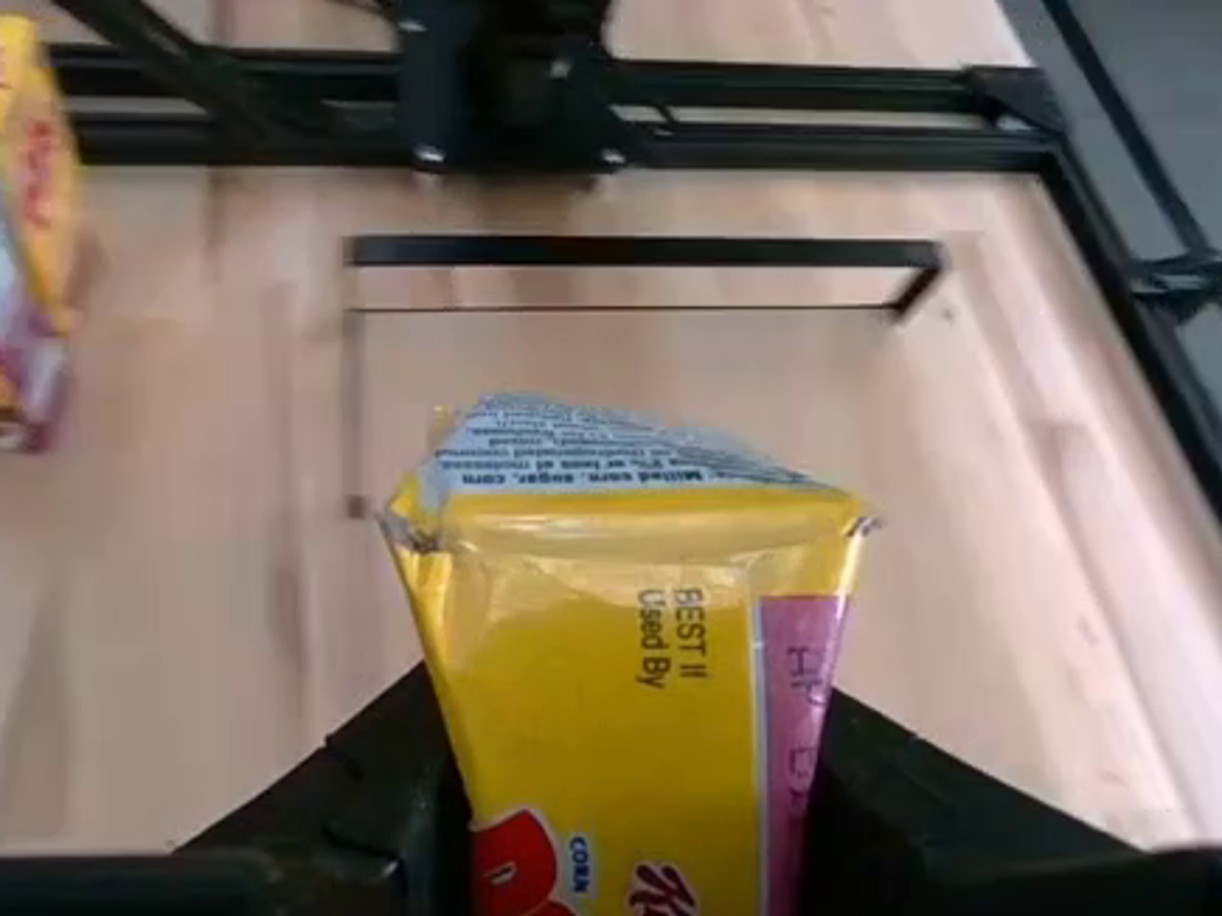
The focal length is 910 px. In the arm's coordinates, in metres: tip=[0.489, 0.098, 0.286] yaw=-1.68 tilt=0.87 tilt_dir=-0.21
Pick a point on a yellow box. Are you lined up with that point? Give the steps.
Yellow box: pixel (627, 675)
Where the gripper would land if lowered vertically: (608, 662)
Gap right in the picture ≈ -0.006 m, ignoring height (the point only appears right of the landing spot because of the viewpoint)
Gap up in the picture ≈ -0.015 m
Picture right, in the arm's axes = (cos(yaw), sin(yaw)) = (cos(-1.68), sin(-1.68)) = (-0.109, -0.994)
Picture up, in the arm's axes = (-sin(yaw), cos(yaw)) = (0.994, -0.109)
Move = gap right · picture right + gap up · picture up = -0.006 · (-0.109, -0.994) + (-0.015) · (0.994, -0.109) = (-0.014, 0.008) m
New position = tip + move = (0.489, 0.098) + (-0.014, 0.008) = (0.475, 0.106) m
Length of the move = √((-0.014)² + 0.008²) = 0.016 m
Lined up (within 0.02 m)? 0.016 < 0.02, so yes
